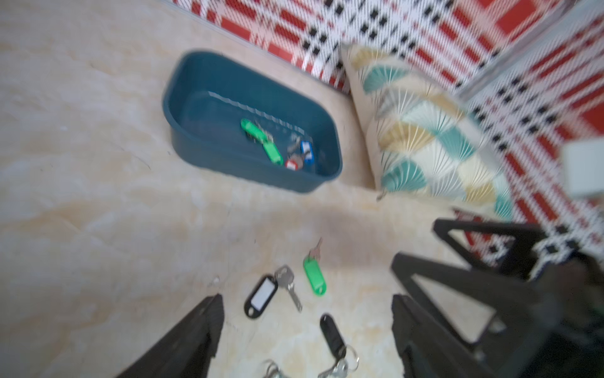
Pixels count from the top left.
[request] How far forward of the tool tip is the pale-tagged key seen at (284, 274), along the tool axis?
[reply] about 5.2in
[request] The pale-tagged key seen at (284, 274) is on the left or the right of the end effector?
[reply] left
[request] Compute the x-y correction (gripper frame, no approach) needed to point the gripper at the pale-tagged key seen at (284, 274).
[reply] 1.0in to the left and 5.1in down
